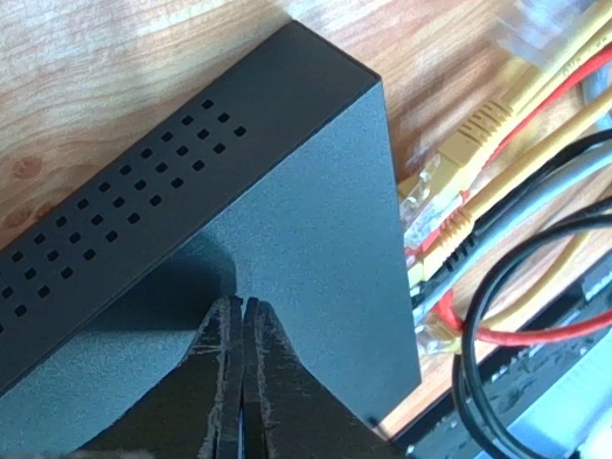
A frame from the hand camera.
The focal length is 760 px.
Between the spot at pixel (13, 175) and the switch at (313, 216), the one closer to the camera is the spot at pixel (13, 175).
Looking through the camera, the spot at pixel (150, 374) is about 14.3 cm away.
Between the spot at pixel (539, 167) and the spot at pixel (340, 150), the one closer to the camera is the spot at pixel (340, 150).
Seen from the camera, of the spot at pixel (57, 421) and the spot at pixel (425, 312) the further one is the spot at pixel (425, 312).
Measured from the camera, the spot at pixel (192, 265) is 13.3 cm away.
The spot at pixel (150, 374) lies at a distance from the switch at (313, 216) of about 4.4 cm.
